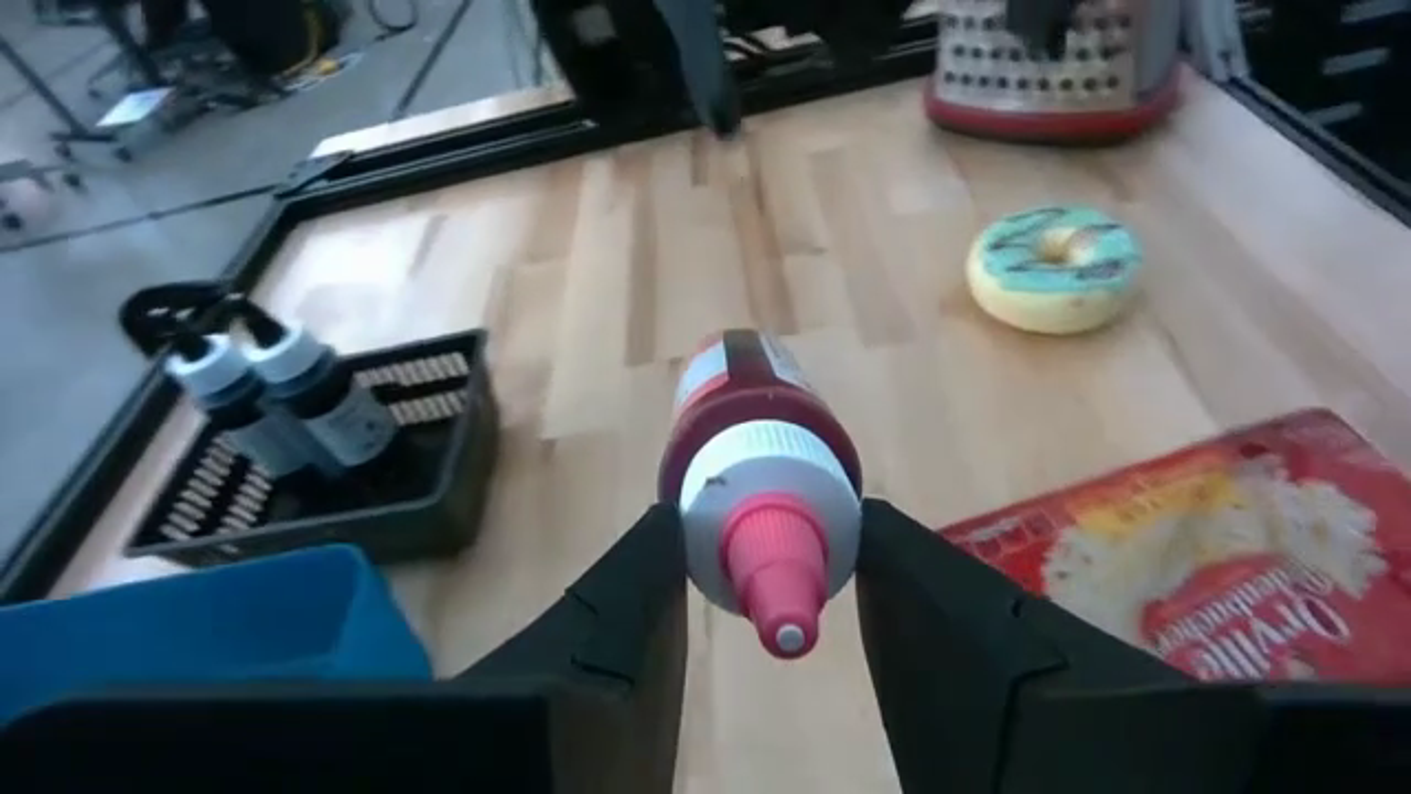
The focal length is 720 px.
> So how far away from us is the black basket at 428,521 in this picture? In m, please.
0.305 metres
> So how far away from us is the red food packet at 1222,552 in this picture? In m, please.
0.245 metres
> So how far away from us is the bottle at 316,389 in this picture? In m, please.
0.327 metres
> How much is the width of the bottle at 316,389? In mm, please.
35 millimetres
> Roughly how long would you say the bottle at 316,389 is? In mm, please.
96 millimetres
